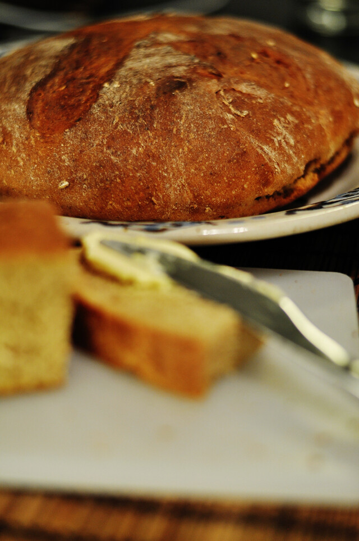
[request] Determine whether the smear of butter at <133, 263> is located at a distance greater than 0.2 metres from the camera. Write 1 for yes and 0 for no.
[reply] 1
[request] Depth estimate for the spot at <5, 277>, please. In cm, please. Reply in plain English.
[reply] The spot at <5, 277> sits 30.8 centimetres from the camera.
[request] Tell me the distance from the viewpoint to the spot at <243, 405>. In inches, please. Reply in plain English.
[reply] In this image, the depth of the spot at <243, 405> is roughly 12.3 inches.
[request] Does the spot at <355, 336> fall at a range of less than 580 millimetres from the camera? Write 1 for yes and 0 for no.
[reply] 1
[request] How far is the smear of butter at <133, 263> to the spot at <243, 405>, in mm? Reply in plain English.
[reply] The real-world distance between the smear of butter at <133, 263> and the spot at <243, 405> is approximately 92 millimetres.
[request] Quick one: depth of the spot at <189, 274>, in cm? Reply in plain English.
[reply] In this image, the depth of the spot at <189, 274> is roughly 35.1 centimetres.
